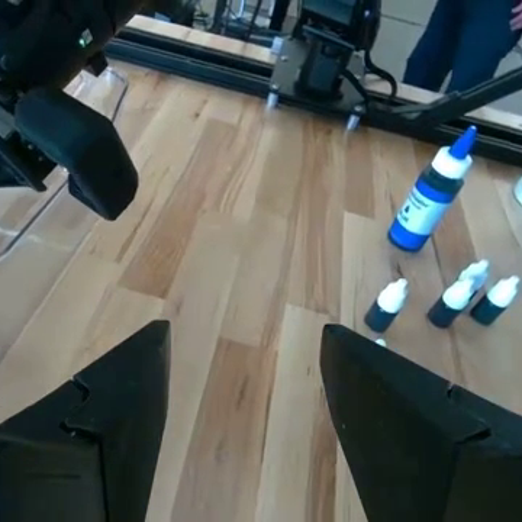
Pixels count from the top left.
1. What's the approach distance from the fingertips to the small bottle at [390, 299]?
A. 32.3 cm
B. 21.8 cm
B
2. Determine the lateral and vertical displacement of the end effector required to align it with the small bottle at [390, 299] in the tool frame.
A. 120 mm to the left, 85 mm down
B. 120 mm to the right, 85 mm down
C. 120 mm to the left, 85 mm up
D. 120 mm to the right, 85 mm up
B
